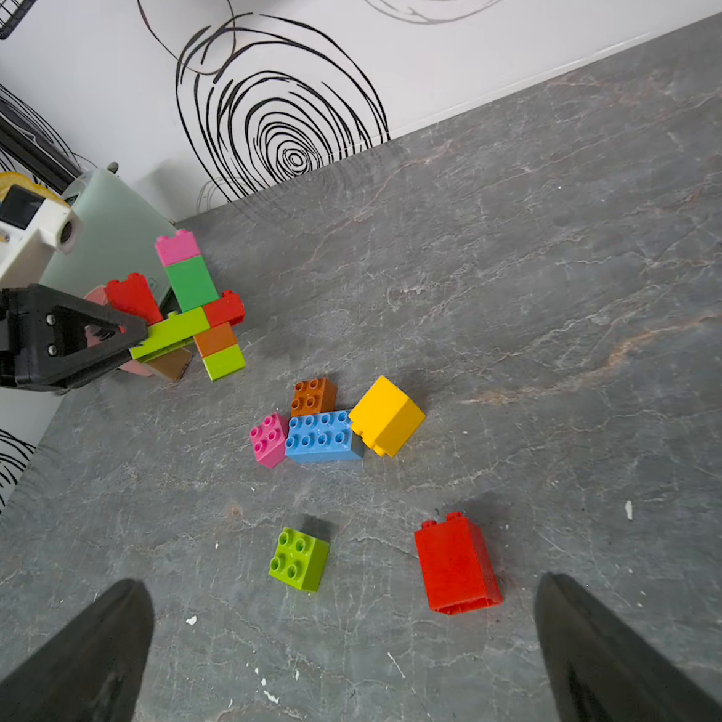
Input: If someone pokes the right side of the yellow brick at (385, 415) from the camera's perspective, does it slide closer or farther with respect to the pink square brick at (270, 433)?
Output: closer
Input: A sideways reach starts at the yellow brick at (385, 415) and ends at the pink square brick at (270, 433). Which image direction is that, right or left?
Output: left
